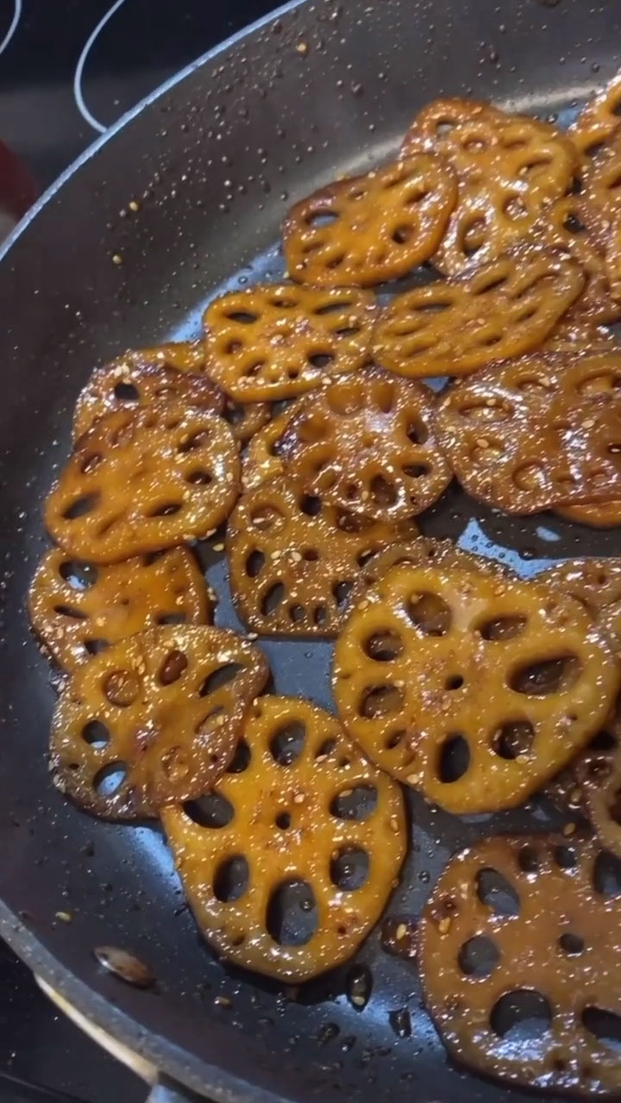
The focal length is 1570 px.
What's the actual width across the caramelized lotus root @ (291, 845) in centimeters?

6.0 centimeters

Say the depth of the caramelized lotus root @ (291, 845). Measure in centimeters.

34.3 centimeters

